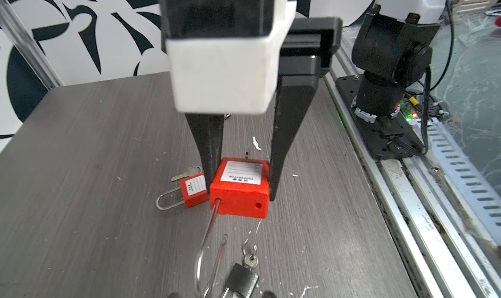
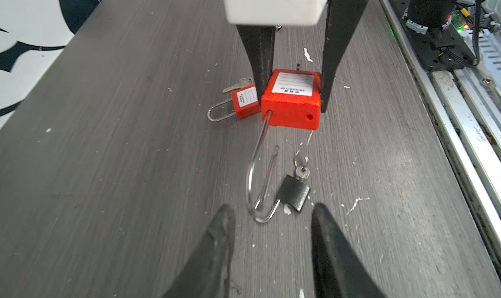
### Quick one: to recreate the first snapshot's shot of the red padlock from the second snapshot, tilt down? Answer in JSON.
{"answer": "no"}

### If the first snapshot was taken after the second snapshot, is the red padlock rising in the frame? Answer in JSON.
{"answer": "no"}

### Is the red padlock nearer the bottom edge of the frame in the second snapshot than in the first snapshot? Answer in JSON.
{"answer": "no"}

